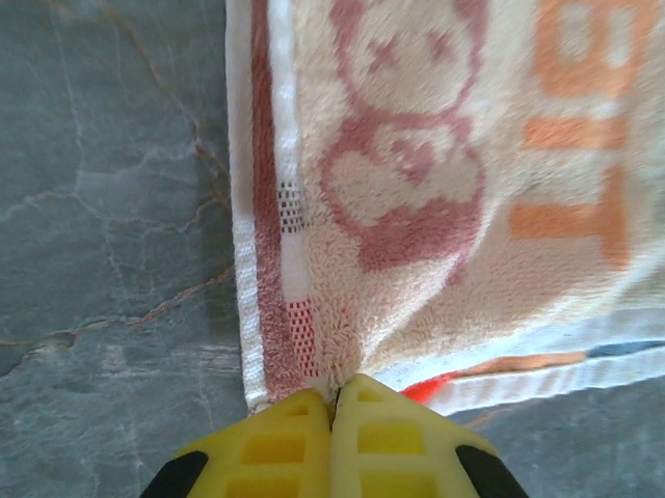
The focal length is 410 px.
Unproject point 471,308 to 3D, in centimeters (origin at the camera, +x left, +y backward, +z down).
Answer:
(-4.3, -12.3, 1.8)

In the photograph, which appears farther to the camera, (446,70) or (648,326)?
(648,326)

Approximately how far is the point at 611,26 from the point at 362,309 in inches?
4.57

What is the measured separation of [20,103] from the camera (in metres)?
0.090

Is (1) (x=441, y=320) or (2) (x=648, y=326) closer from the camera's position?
(1) (x=441, y=320)

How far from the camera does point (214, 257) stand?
0.363 ft

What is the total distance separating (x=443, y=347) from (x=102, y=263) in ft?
0.315

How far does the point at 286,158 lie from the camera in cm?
10.5

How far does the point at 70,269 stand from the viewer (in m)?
0.101

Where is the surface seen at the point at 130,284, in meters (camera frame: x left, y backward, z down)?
(0.051, -0.106, 0.009)

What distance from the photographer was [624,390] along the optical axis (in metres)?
0.173

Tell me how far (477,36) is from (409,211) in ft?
0.169

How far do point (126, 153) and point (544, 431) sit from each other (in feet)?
0.594

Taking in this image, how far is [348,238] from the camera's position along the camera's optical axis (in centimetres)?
11.1

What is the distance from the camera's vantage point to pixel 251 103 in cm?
10.2

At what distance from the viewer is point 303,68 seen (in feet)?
0.339

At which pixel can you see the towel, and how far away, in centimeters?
(435, 187), 11.7 centimeters

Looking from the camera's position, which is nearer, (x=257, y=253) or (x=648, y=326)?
(x=257, y=253)
